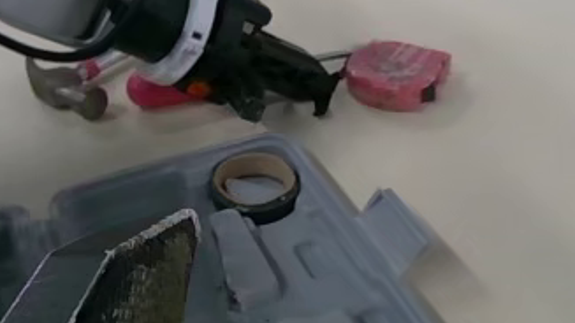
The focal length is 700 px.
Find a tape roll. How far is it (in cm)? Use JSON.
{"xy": [255, 202], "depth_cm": 32.9}
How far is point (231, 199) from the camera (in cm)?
32.3
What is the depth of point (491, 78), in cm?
46.9
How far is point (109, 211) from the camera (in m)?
0.32
